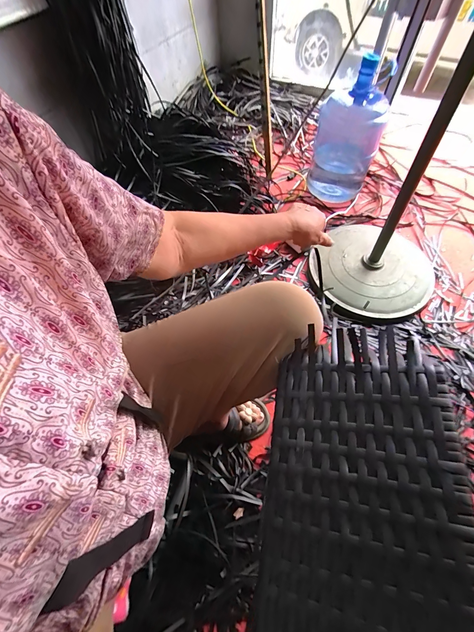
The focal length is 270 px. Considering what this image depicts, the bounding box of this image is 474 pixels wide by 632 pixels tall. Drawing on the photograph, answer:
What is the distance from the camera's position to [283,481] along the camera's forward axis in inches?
11.50

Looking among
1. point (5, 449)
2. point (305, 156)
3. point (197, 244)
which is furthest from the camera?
point (305, 156)

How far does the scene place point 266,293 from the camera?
40.0 centimetres

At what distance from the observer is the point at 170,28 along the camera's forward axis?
141.3cm

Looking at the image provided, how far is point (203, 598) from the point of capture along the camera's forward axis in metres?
0.591

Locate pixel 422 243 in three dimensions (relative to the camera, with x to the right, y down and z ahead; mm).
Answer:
(772, -299, 1140)

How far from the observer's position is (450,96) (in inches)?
19.00

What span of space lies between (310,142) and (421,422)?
1645mm

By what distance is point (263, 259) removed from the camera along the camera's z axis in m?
1.065

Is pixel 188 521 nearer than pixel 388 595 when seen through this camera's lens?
No

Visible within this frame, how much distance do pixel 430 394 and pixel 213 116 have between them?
1824 mm

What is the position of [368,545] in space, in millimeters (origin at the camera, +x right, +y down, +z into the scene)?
(119, 207, 248)

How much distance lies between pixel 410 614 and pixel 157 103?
1.580 metres

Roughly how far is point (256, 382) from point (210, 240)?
0.227 m

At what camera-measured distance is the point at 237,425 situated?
69.3cm

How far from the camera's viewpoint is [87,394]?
8.33 inches

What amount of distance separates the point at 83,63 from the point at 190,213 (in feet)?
3.275

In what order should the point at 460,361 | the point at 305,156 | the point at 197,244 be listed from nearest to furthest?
the point at 197,244 < the point at 460,361 < the point at 305,156

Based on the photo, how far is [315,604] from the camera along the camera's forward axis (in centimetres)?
23.8

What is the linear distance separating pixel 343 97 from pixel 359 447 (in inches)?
48.27

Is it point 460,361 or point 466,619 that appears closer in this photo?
point 466,619

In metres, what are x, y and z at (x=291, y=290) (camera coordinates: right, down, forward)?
(0.077, -0.035, 0.386)

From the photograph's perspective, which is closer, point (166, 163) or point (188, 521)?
point (188, 521)
